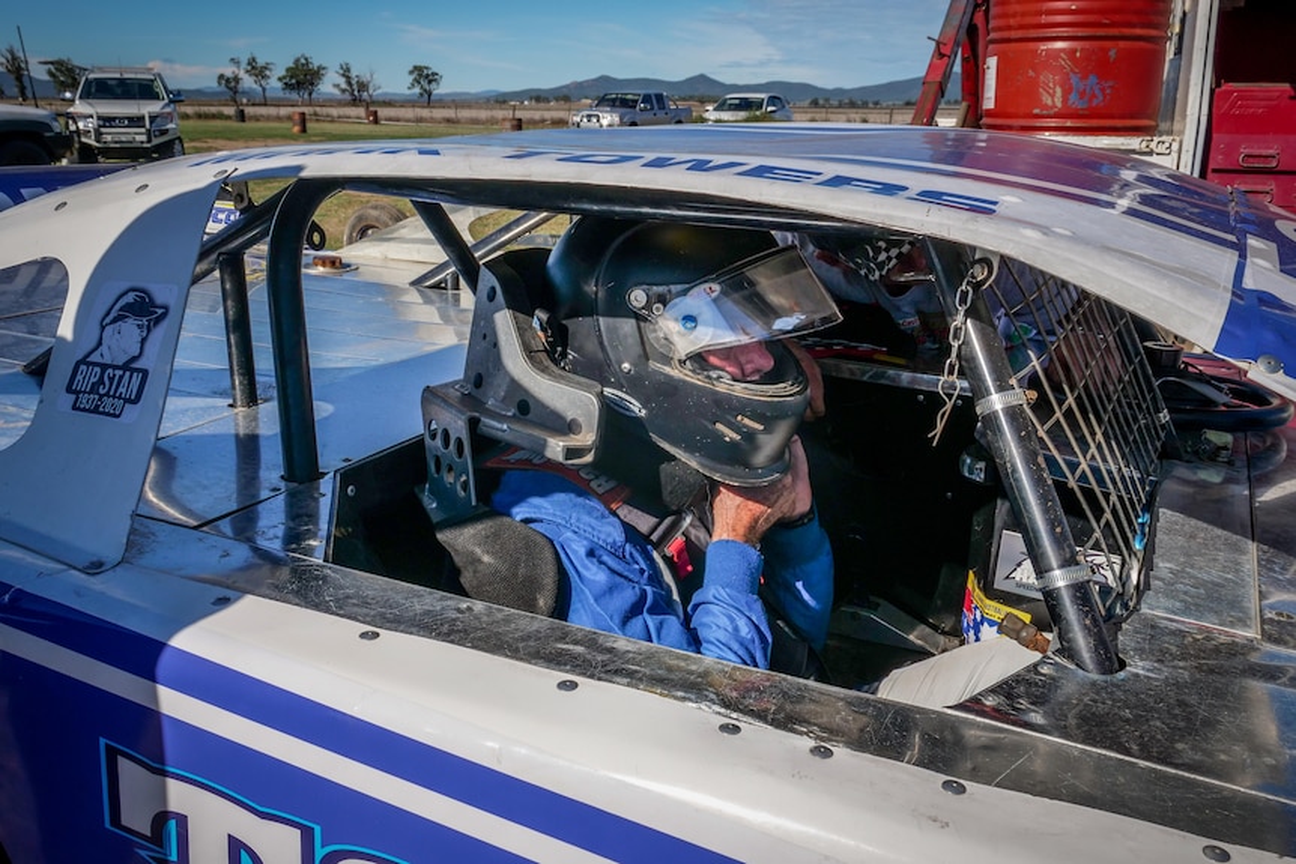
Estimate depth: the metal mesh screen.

roughly 1.78 m

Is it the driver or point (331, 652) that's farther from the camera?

the driver

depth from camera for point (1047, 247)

roughly 1.29 m

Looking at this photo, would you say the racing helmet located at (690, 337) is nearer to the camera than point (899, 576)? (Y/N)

Y

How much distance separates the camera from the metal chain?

roughly 1.44 m

